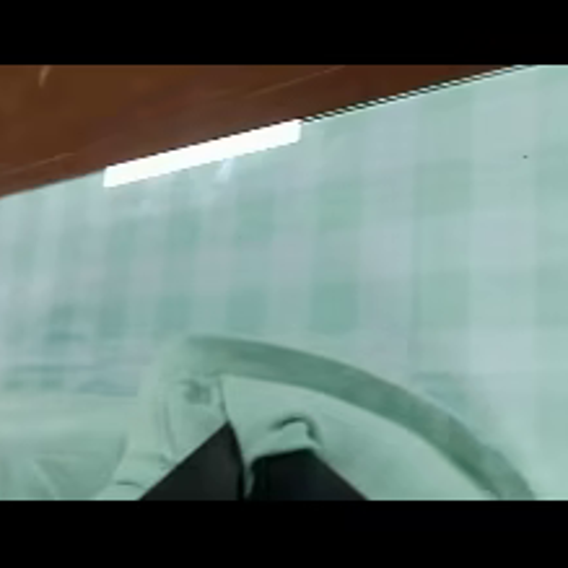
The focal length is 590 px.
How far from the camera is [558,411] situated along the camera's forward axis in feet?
1.147

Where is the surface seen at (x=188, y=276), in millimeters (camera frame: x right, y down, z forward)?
(-85, -7, 522)

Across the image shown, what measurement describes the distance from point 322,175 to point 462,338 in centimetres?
17.3

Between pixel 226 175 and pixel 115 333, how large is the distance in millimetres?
180

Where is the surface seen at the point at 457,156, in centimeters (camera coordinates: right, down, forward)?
(12.0, -8.8, 42.7)

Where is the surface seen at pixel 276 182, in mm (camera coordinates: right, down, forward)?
(-7, -84, 502)

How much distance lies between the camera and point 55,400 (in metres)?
0.563

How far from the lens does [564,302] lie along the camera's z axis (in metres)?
0.368

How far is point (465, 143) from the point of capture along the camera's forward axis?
0.426m

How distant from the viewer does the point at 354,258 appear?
44.7 cm

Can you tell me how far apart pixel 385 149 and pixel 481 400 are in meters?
0.198

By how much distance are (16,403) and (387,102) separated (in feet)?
1.494

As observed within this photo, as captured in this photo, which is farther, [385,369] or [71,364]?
[71,364]

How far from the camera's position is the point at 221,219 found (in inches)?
20.47

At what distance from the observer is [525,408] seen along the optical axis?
0.360 meters

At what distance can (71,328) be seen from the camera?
0.579m

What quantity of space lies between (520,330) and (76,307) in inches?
16.09

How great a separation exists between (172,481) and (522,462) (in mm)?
276

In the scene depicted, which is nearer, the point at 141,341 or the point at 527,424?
the point at 527,424

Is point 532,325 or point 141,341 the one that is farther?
point 141,341

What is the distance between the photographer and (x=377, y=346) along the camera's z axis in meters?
0.418
